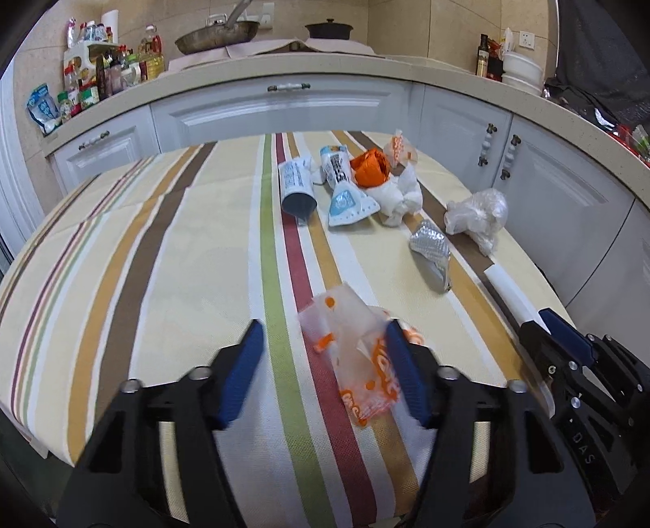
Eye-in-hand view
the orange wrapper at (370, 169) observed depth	9.6 inches
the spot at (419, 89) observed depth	24.8 inches
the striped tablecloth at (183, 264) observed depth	6.9 inches
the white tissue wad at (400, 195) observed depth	7.7 inches
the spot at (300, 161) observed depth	10.8 inches
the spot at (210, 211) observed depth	9.1 inches
